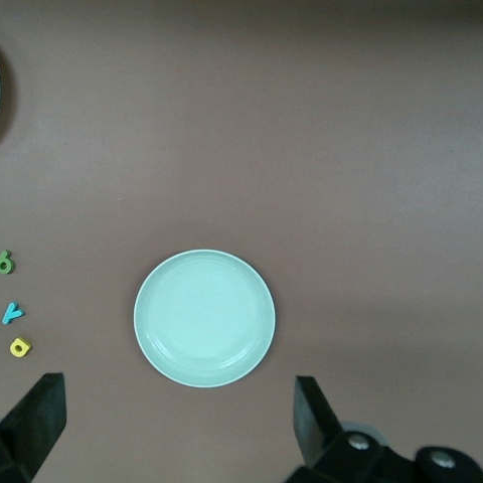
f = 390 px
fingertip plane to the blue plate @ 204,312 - 39.1 cm.
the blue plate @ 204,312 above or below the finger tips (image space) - Above.
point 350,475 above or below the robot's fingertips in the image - Below.
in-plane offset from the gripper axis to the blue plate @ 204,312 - 0.9 cm right, 8.6 cm down.
